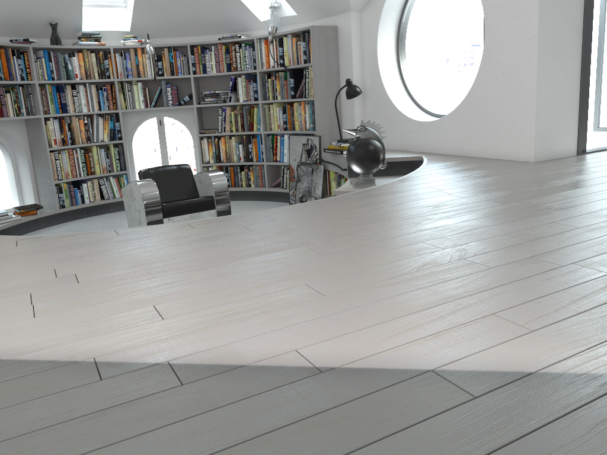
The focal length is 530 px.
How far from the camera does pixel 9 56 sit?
5659mm

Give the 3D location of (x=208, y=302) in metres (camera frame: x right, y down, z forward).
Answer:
(-0.30, 0.28, 1.64)

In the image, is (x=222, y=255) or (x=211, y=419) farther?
(x=222, y=255)

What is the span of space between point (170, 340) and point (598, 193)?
8.08ft

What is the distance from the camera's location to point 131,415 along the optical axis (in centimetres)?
107

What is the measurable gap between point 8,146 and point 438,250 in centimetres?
584

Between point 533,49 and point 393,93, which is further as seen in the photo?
point 393,93

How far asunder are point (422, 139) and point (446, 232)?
10.0 feet

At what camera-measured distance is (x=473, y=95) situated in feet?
14.8

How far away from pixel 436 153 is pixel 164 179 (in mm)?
2651

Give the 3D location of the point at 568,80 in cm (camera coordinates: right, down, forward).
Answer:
(208, -103, 412)

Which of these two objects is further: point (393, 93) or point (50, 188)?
point (50, 188)

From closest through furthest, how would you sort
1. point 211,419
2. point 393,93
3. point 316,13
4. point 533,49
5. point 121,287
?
point 211,419 → point 121,287 → point 533,49 → point 393,93 → point 316,13

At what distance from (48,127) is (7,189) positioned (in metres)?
21.6

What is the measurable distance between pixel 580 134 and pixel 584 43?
2.32ft

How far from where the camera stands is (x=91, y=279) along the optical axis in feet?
6.36

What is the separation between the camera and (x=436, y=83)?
2318 cm

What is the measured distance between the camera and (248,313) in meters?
1.54

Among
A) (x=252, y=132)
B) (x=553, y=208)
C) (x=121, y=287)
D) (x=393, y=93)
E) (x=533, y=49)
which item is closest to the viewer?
(x=121, y=287)

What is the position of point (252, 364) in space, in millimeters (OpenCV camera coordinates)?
(-120, 361, 1240)

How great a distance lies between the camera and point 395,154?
16.9 ft

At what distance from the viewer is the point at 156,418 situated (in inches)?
41.4

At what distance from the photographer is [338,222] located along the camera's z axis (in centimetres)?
256
